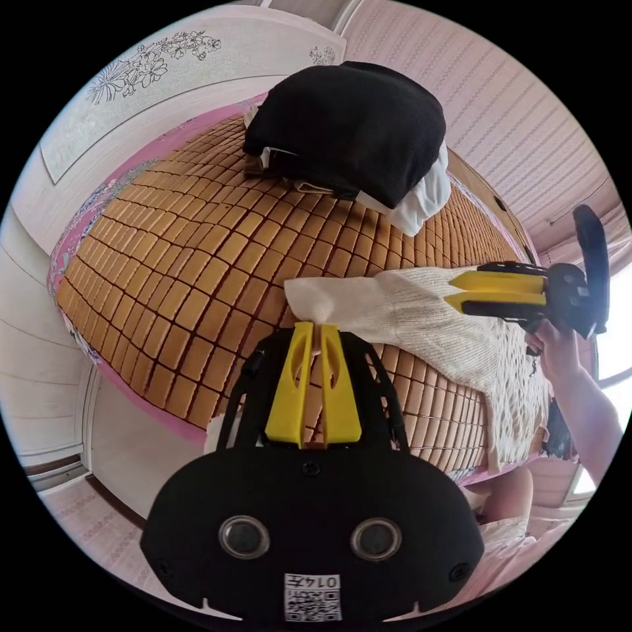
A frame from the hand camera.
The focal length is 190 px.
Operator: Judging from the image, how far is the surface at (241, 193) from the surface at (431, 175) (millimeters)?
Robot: Around 261 mm.
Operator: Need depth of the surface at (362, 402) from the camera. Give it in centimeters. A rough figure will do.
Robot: I'd say 7 cm.
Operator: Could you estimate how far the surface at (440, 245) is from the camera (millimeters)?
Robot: The camera is 316 mm from the surface at (440, 245).
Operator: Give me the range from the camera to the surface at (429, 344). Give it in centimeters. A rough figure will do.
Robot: Close to 24 cm.
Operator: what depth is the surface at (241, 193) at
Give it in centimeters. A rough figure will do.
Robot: Roughly 22 cm from the viewpoint.
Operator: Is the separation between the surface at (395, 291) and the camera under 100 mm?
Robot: no
